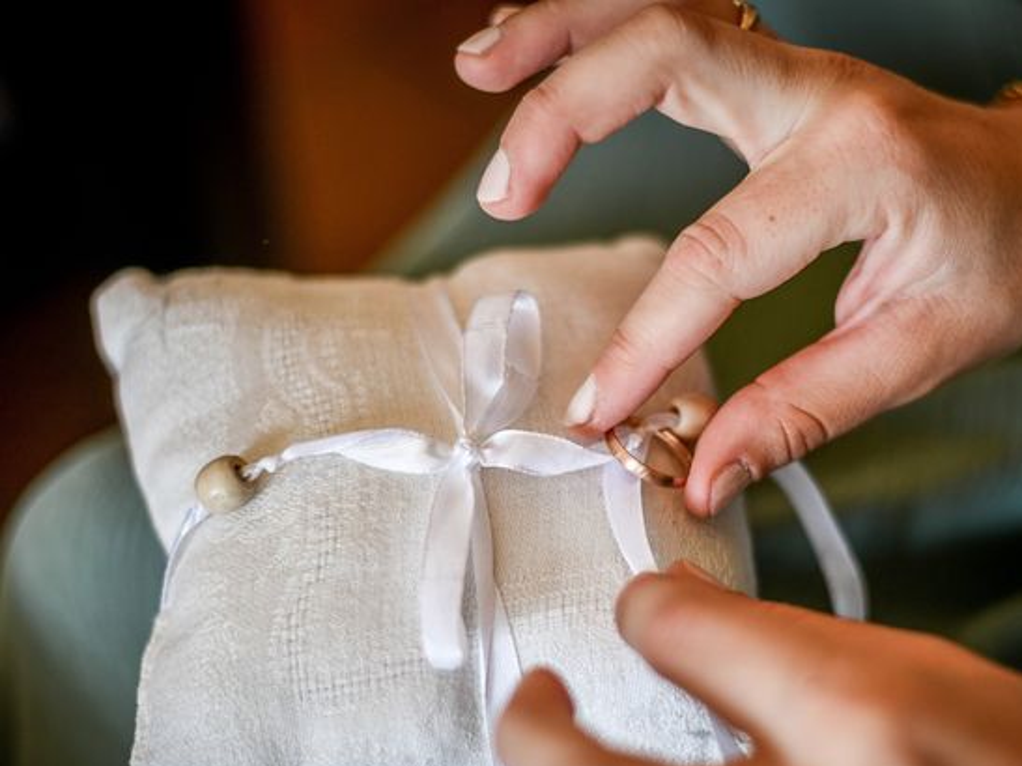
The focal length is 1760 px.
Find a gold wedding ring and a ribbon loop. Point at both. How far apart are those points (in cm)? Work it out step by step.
Gold wedding ring: at (645, 468), depth ≈ 37.7 cm
Ribbon loop: at (501, 361), depth ≈ 38.6 cm
Offset in the image plane ≈ 3.9 cm
Depth offset = 38.6 - 37.7 = 0.9 cm
Straight-line distance = sqrt(offset in the image plane^2 + depth offset^2) = sqrt(3.9^2 + 0.9^2) = 4.0 cm
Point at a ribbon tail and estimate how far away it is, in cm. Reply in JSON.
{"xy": [494, 654], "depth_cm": 35.7}
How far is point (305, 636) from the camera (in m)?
0.353
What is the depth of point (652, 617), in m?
0.317
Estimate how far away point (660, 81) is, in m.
0.374
